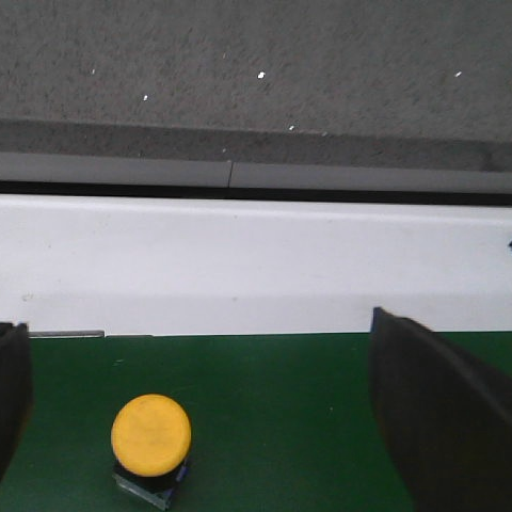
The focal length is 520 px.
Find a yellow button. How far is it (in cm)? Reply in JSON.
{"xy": [150, 429], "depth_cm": 25.8}
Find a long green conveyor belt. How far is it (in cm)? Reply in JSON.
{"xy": [286, 440], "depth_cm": 32.5}
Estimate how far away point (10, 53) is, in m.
0.505
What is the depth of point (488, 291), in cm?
48.5
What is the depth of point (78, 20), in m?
0.549
